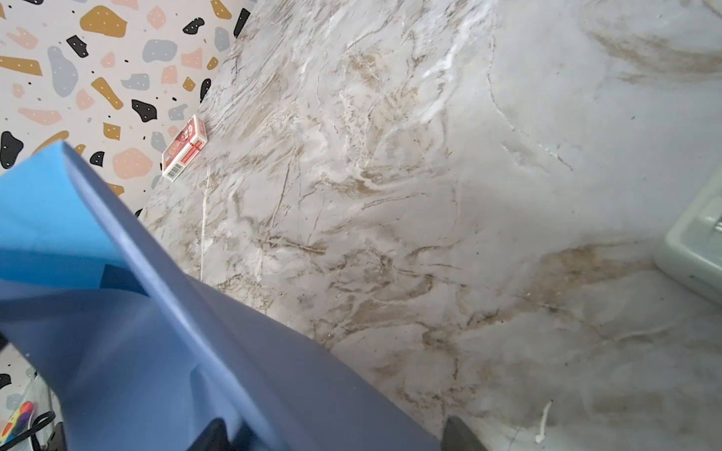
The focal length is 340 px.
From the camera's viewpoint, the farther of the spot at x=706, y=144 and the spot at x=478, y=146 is the spot at x=478, y=146.
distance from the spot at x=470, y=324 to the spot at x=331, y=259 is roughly 12.0 centimetres
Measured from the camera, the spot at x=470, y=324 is 19.5 centimetres away.
